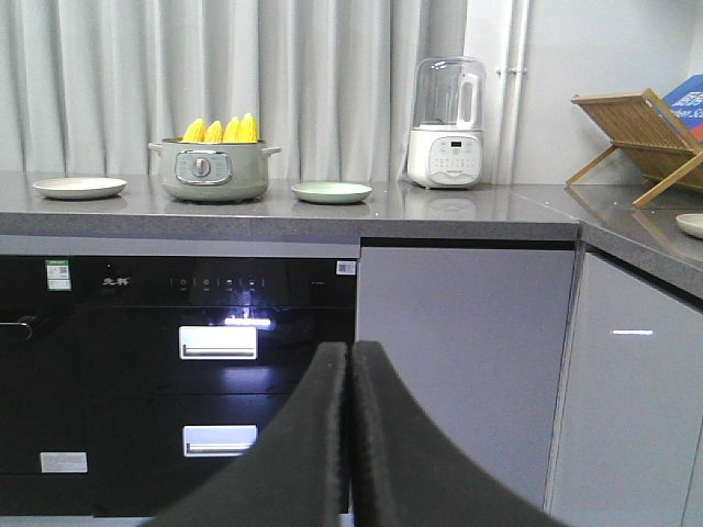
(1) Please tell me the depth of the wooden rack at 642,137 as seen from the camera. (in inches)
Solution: 58.3
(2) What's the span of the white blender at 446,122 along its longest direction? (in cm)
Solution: 36.9
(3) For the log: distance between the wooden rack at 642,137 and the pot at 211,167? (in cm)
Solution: 113.0
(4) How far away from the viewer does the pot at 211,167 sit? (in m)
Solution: 1.183
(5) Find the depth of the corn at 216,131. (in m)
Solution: 1.363
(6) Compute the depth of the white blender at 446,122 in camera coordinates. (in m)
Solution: 1.611
